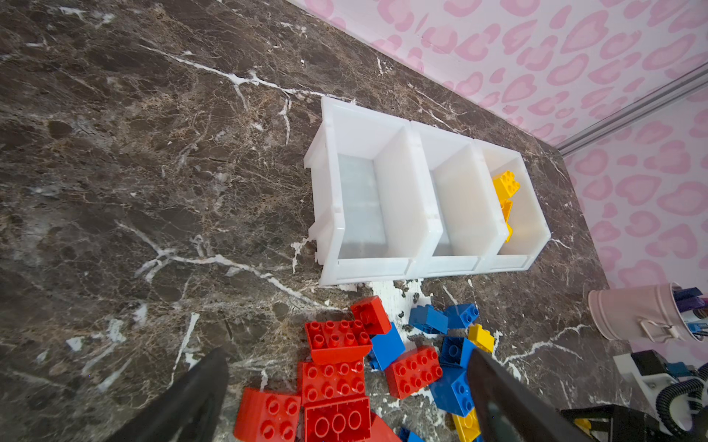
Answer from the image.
pointing at the blue brick at (451, 389): required horizontal and vertical move
Measure in mm.

That's 114 millimetres to the right and 188 millimetres down.

How far laterally do the gripper fingers have to travel to be aligned with the blue lego at (429, 319)? Measure in mm.

96 millimetres to the right, more or less.

In the direction the gripper is pointing, how far off is the blue brick at (451, 389)? Measure in mm.

About 100 millimetres along the axis.

What is the Euclidean distance from the gripper fingertips to the yellow brick at (480, 336)? Measure in mm.

That's about 316 millimetres.

